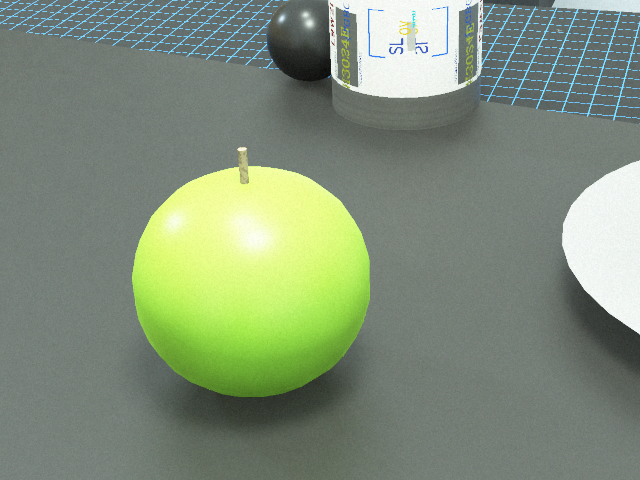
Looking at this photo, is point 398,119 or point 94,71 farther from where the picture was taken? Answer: point 94,71
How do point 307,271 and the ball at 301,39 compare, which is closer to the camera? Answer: point 307,271
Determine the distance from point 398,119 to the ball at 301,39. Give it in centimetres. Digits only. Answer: 6.5
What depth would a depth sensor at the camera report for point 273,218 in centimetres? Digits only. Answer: 31.8
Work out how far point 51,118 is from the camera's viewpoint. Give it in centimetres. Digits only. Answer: 53.8
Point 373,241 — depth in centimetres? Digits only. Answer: 42.7
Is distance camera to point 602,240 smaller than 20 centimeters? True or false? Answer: false
